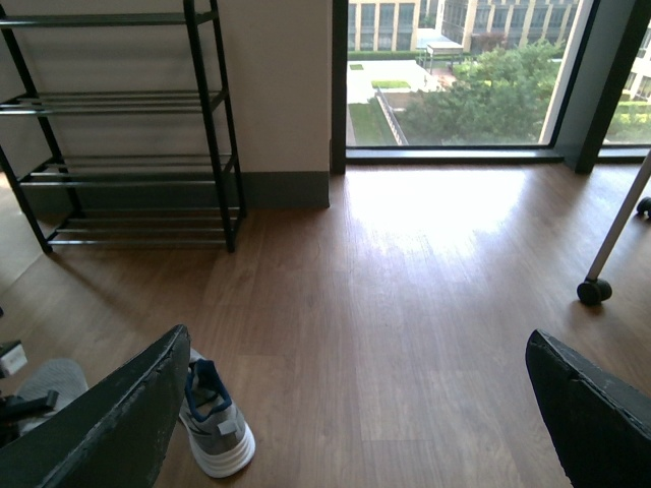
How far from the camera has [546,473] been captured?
58.4 centimetres

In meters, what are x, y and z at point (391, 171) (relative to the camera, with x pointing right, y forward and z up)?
(0.249, 1.545, 0.296)

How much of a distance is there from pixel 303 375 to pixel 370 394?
12.5 centimetres

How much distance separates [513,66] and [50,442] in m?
1.71

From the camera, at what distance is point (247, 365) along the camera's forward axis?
2.473 feet

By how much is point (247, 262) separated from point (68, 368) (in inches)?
18.97

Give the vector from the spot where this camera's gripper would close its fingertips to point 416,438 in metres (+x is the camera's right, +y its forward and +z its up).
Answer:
(0.135, 0.533, -0.276)

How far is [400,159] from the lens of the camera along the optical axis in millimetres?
1560

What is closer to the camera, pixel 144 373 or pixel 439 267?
pixel 144 373

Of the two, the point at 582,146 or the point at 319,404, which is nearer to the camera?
the point at 319,404

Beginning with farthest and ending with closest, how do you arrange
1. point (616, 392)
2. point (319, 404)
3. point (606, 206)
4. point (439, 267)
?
point (606, 206)
point (439, 267)
point (319, 404)
point (616, 392)

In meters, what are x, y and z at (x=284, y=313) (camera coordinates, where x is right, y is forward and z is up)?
(-0.089, 0.871, -0.139)

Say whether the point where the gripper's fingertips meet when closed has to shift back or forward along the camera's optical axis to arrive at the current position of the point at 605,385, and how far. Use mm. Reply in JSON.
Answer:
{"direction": "back", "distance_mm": 24}

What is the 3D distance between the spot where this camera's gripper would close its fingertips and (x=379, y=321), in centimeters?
76.5

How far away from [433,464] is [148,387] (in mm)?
630

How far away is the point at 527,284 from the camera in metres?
0.95

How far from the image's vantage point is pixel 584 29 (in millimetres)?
1368

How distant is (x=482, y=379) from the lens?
0.72 metres

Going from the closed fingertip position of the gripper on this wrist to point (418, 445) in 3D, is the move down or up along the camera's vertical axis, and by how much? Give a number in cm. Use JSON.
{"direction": "down", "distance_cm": 28.2}

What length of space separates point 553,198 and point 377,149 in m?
0.65

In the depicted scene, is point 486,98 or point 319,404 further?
point 486,98

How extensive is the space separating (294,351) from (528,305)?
0.52m

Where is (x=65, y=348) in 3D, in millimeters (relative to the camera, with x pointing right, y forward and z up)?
(-510, 786, -195)

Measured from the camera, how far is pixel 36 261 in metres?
1.05

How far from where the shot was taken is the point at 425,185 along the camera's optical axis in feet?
4.69

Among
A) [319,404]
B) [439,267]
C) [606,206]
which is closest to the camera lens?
[319,404]

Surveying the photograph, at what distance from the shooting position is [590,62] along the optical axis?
136.7cm
